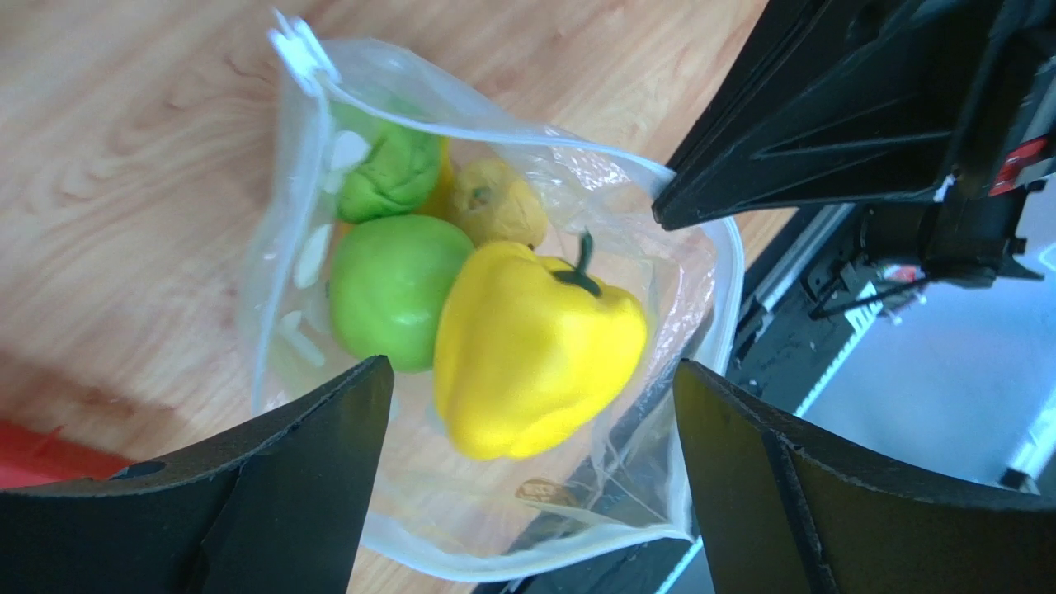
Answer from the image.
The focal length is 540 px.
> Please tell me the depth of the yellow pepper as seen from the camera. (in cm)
approximately 18.1 centimeters
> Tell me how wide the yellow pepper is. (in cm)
approximately 7.3 centimeters
